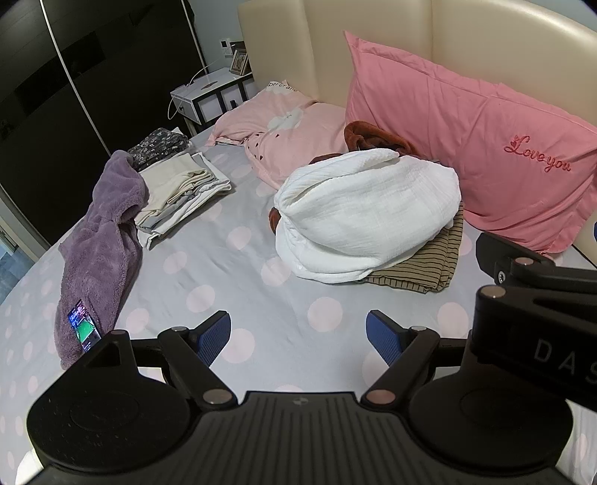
> Should a rope on the phone be pulled leftwards to centre it in the frame?
no
> If this photo were printed on thin paper and viewed from the front, which side would the phone be on, right or left?
left
